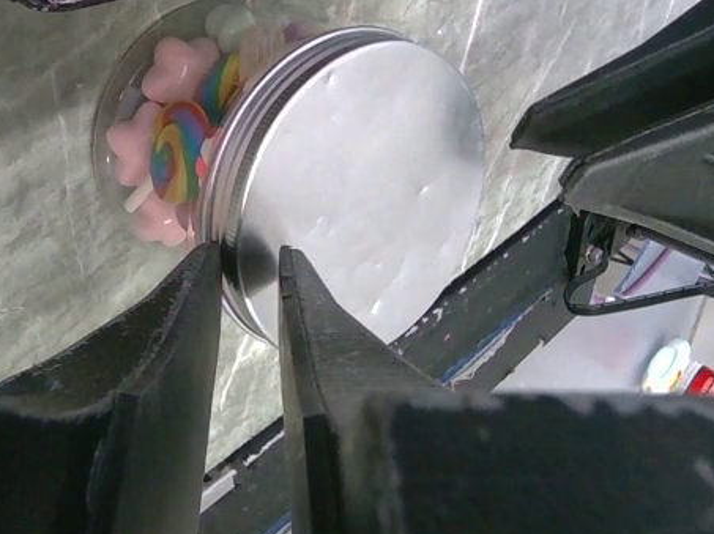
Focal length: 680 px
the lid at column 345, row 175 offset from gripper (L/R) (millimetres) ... right: 22
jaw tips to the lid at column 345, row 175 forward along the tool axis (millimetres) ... 19
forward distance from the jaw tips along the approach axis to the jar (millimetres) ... 17
